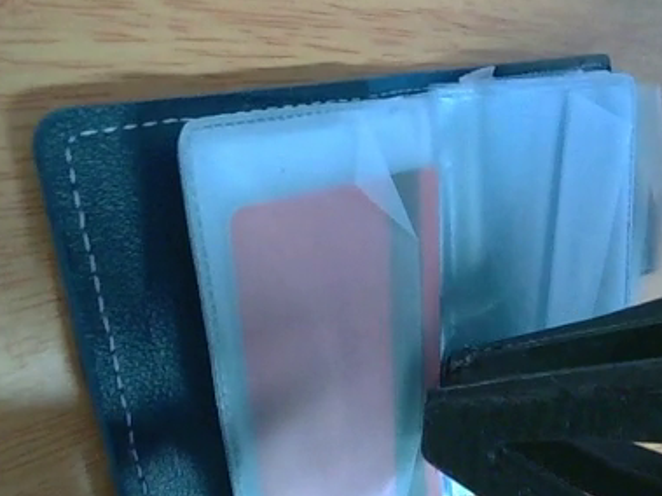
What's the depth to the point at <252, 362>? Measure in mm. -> 108 millimeters
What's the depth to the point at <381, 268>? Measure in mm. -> 127 millimeters
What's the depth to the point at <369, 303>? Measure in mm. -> 126 millimeters
